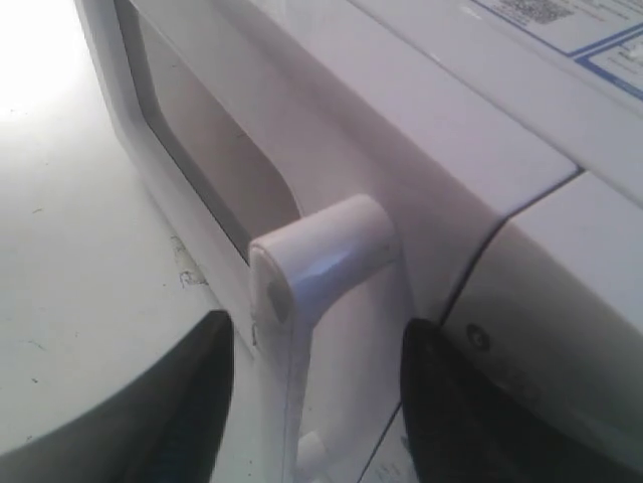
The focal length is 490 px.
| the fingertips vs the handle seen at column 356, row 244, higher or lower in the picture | lower |
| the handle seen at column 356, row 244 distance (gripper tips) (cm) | 3 |
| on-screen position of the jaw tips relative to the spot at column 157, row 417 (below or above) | above |
